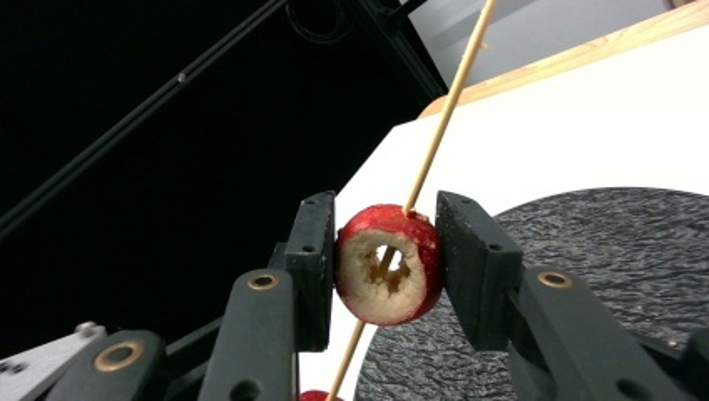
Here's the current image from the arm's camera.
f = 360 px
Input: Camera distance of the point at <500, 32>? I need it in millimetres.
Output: 1431 millimetres
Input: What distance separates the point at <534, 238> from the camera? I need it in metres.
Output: 0.215 metres
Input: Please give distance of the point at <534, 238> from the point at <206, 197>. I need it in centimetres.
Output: 123.6 centimetres
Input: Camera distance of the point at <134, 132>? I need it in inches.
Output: 45.4 inches
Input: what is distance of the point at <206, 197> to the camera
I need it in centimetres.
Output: 128.0 centimetres
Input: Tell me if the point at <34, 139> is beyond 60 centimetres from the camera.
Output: Yep
